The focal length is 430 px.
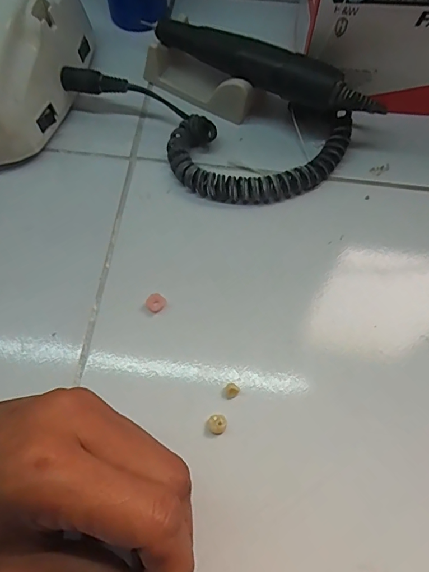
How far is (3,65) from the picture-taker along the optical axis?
0.863 ft

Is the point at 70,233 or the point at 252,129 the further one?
the point at 70,233

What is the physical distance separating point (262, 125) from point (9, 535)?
29.3cm

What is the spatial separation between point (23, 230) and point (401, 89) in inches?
12.46

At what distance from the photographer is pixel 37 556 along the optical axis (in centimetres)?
16.8

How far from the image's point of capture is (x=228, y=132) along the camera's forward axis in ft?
1.050

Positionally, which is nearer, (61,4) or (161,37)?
(61,4)

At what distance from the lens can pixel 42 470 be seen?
149 millimetres

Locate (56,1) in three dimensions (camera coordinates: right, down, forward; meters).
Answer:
(-0.104, -0.187, 0.284)

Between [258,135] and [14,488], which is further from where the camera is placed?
[258,135]

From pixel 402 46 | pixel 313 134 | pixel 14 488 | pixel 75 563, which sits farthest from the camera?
pixel 313 134

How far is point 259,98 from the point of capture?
321mm

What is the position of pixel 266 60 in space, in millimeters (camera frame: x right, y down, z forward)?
(35, -150, 287)

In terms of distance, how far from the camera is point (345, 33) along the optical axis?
0.904ft

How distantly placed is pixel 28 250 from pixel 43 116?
13.8 cm

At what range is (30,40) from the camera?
0.270 m

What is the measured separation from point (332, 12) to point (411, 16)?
0.047 metres

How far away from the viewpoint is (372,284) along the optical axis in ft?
2.394

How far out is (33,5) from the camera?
0.268m

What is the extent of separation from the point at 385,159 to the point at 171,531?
277 millimetres

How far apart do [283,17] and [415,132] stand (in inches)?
7.29

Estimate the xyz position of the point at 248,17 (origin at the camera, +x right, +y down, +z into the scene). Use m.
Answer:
(0.032, -0.254, 0.408)

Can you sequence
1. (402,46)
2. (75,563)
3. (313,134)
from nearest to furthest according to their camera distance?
(75,563), (402,46), (313,134)
